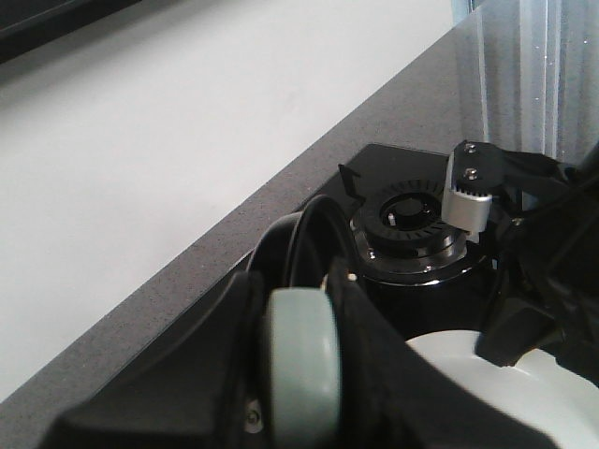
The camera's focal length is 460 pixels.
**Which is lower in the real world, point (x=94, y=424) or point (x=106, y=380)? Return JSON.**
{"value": "point (x=106, y=380)"}

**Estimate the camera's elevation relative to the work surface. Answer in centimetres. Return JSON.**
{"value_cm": 36.2}

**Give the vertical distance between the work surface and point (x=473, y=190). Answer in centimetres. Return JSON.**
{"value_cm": 20.5}

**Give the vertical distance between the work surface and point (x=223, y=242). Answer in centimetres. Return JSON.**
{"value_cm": 0.0}

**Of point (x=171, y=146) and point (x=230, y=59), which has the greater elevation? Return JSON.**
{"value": "point (x=230, y=59)"}

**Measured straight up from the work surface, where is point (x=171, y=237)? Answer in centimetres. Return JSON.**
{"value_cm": 3.5}

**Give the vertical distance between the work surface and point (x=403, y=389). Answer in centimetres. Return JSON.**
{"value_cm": 29.7}

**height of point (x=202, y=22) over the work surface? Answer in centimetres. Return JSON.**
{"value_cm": 26.1}

